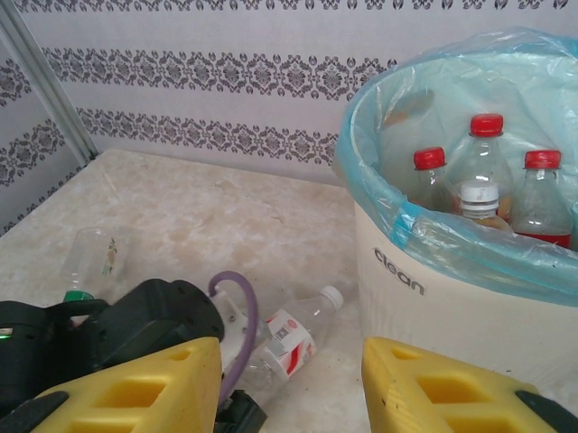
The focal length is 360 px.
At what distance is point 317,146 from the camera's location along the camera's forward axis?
25.73 inches

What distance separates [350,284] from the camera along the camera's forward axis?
525 millimetres

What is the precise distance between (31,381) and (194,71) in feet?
1.860

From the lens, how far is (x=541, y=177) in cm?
35.8

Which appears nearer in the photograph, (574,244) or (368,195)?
(368,195)

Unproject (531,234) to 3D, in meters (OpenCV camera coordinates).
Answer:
(0.250, 0.014, 0.363)

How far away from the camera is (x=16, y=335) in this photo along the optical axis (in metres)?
0.208

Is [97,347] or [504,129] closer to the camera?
[97,347]

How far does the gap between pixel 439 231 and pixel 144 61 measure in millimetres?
657

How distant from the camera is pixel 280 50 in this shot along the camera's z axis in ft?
1.810

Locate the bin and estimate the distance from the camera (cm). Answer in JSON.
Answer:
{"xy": [452, 316], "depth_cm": 24.2}

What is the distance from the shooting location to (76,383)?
0.067m

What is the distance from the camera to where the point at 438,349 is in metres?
0.286

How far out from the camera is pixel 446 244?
0.630 ft

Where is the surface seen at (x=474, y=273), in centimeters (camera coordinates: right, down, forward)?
(10.0, 2.9, 19.1)

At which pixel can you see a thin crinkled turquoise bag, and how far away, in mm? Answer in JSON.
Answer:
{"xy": [424, 100], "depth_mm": 357}

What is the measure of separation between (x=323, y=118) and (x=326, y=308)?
0.328 m

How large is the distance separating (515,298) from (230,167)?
64.6 centimetres
